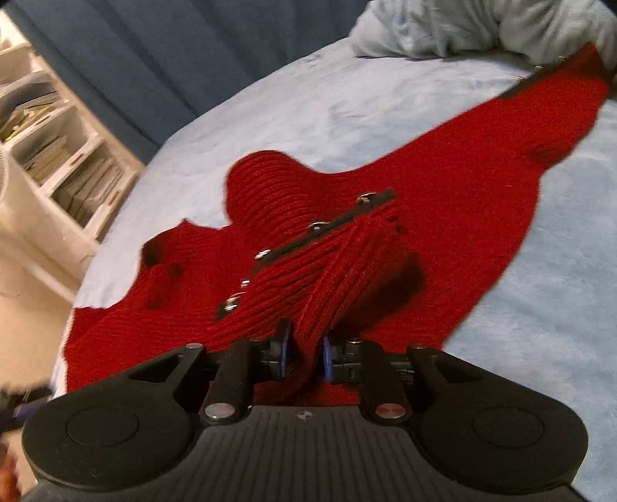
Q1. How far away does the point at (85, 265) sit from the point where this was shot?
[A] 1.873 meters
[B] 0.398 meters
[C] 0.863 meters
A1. [C]

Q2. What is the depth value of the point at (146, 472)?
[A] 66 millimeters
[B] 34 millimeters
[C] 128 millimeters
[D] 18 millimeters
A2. [B]

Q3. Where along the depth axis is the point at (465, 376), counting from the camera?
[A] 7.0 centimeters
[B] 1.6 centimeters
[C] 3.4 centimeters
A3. [A]

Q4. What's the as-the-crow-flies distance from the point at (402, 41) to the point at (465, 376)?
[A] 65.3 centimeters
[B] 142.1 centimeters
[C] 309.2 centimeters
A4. [A]

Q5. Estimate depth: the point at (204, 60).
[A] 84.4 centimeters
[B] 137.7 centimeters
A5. [A]

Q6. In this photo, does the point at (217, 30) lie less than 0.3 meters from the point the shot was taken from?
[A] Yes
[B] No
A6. [B]

